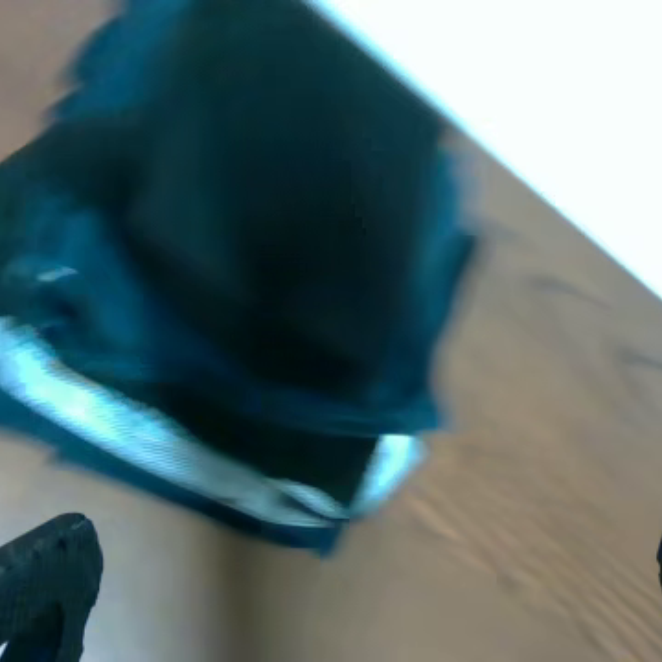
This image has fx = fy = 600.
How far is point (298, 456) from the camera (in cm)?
34.1
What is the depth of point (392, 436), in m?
0.364
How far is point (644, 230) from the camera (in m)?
0.573
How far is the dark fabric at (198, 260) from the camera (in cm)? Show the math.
Actual size ≈ 24.6 cm
Edge pixels: (44, 130), (403, 432)
Size in the image = √((403 − 44)² + (432 − 130)²) = 469 px
Distance = focal length × actual size ÷ size in the image = 600 × 24.6 ÷ 469 = 31.5 cm
